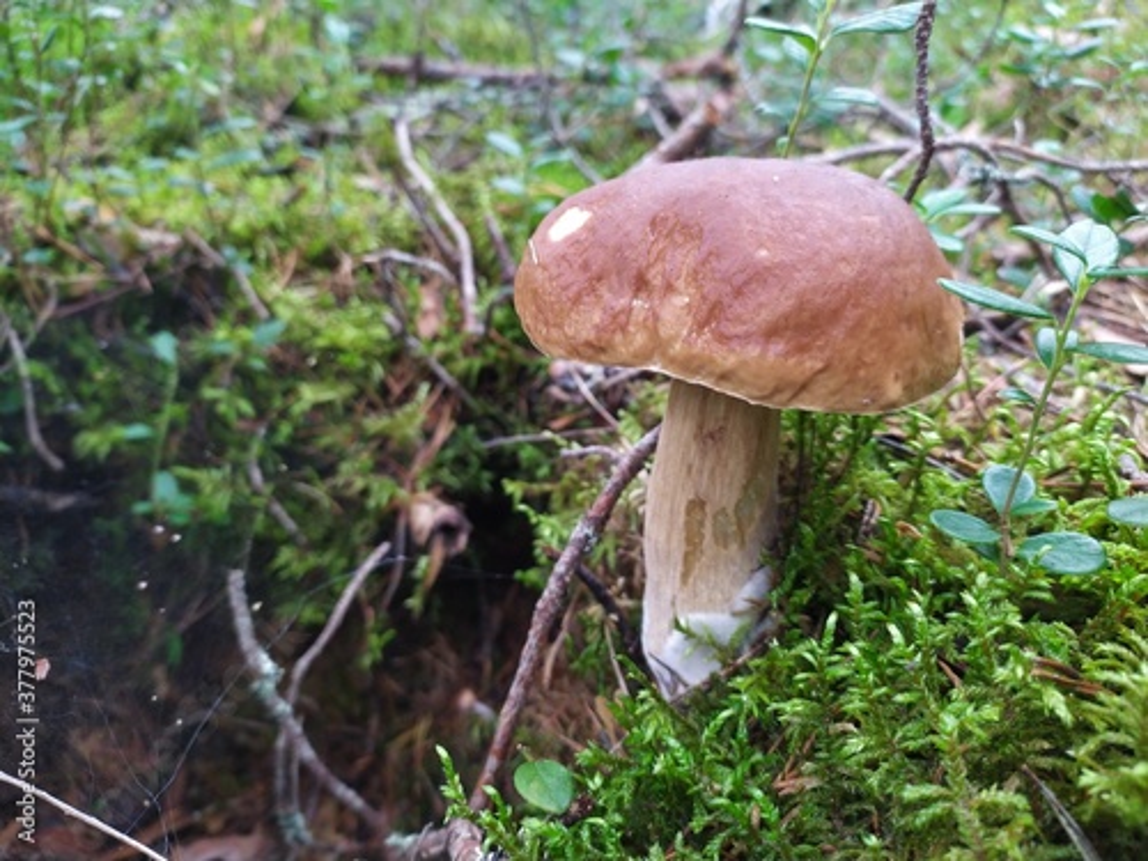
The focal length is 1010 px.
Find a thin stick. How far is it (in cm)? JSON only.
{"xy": [554, 611], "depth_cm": 26.1}
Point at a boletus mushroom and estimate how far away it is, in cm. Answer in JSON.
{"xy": [735, 352], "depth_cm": 21.1}
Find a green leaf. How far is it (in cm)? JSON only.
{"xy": [995, 299], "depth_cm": 20.7}
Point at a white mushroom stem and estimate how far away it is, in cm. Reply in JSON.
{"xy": [708, 531], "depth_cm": 26.4}
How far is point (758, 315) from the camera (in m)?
0.210
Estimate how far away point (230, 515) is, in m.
0.348
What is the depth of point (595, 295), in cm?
22.5
